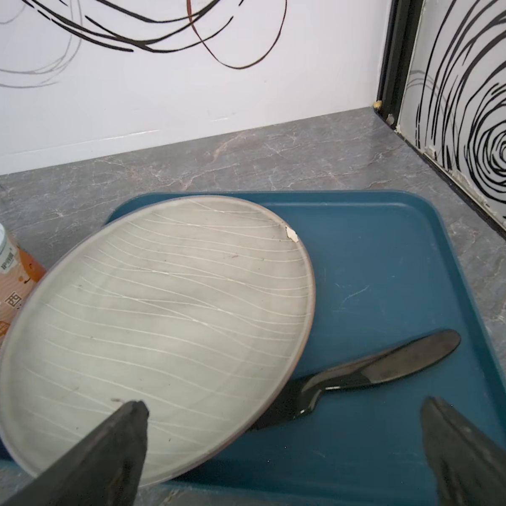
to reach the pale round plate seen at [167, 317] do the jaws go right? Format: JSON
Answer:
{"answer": false}
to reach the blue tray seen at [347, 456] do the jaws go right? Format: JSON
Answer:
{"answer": true}
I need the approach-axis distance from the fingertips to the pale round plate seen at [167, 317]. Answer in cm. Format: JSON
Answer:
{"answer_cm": 9.7}
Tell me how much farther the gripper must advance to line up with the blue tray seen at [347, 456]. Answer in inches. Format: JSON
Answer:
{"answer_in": 1.0}
